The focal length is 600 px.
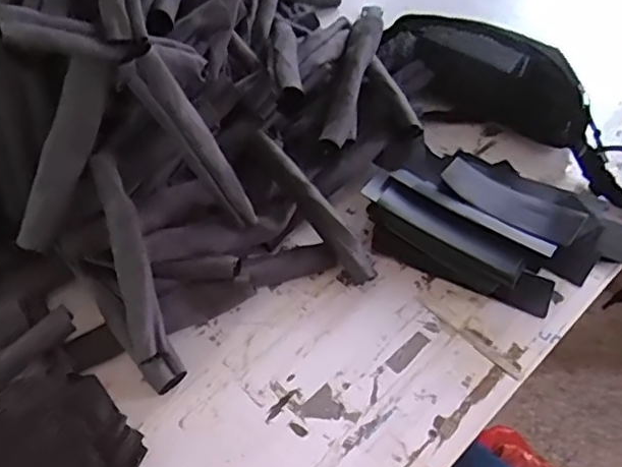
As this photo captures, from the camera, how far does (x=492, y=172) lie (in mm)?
696

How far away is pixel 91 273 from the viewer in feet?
1.88

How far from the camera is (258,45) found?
0.72 meters

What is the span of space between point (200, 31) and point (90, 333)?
0.30 metres

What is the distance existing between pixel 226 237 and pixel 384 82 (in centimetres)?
26.8

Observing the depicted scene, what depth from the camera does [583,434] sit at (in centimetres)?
129.8

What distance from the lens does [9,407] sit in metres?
0.47

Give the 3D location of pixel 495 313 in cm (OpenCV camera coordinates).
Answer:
(18.7, 8.2, 61.4)

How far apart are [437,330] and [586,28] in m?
0.76

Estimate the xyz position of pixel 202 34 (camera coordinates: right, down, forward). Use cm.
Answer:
(-10.4, -18.8, 57.7)

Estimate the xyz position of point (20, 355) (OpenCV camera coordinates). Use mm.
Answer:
(-255, 107, 513)

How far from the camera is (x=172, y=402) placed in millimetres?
532

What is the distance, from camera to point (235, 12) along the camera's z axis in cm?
63.5

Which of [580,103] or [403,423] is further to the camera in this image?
[580,103]

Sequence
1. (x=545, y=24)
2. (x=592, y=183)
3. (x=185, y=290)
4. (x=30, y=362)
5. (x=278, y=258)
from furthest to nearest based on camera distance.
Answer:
1. (x=545, y=24)
2. (x=592, y=183)
3. (x=278, y=258)
4. (x=185, y=290)
5. (x=30, y=362)

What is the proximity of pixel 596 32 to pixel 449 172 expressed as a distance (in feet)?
2.03

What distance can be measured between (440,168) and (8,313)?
49.5 cm

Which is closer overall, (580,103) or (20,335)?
(20,335)

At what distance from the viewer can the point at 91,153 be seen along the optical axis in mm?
524

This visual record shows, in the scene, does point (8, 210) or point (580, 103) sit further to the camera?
point (580, 103)

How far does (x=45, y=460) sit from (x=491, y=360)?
406 mm

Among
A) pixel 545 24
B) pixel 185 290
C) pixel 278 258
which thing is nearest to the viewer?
pixel 185 290

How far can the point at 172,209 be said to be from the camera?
60.8 cm
